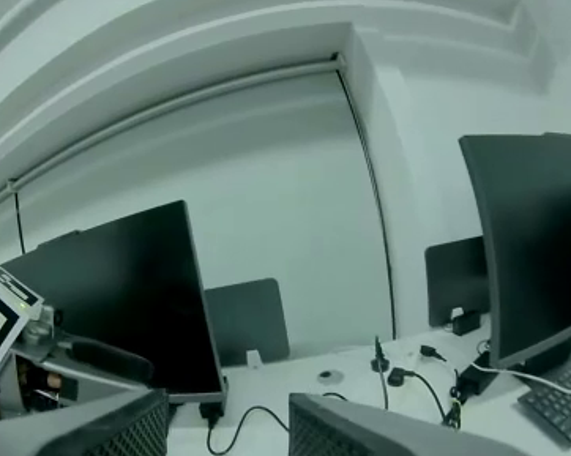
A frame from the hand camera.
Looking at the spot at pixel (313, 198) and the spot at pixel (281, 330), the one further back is the spot at pixel (313, 198).
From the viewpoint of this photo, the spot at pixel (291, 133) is 946 mm away.
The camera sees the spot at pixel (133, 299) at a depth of 308 mm.
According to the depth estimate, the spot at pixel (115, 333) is 298 mm from the camera.
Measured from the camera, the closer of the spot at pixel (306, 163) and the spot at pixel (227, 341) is the spot at pixel (227, 341).
